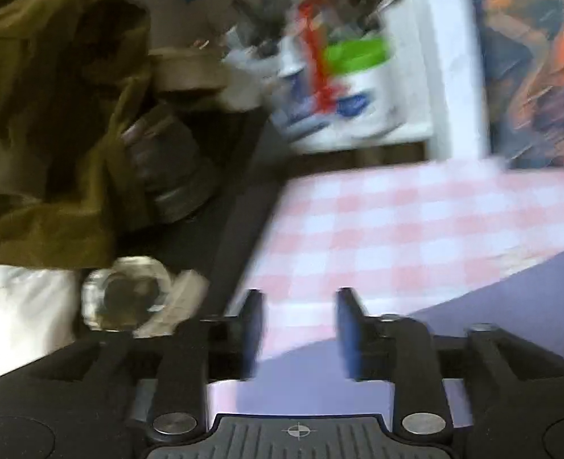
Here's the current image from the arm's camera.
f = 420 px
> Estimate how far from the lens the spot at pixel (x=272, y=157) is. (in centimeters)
about 43.3 cm
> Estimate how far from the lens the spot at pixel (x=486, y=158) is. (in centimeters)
about 37.4 cm
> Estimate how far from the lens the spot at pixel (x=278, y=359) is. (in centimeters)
about 27.0 cm
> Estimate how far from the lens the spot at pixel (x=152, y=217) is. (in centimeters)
about 33.6 cm
